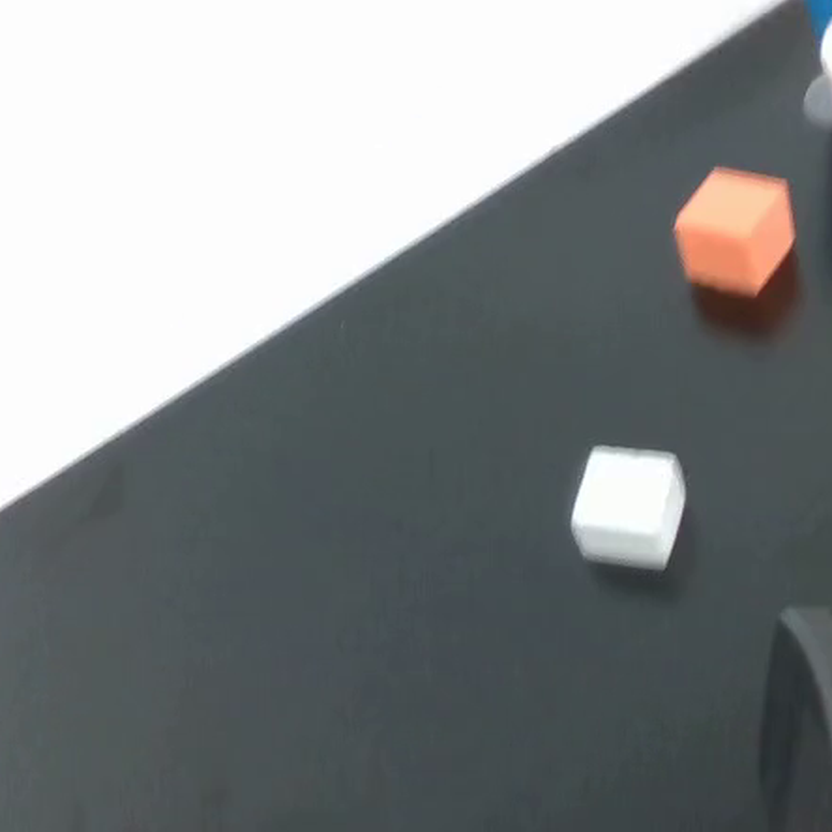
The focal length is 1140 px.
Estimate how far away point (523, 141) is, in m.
0.642
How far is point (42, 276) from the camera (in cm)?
54.5
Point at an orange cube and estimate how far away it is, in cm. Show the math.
Location: (735, 227)
Edge pixels: (722, 292), (746, 173)
Size in the image = sqrt((746 - 722)**2 + (292 - 173)**2) = 121 px
True size ~ 5.6 cm
Distance from the camera = focal length * true size / size in the image = 1140 * 5.6 / 121 = 52.8 cm
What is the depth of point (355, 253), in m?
0.626
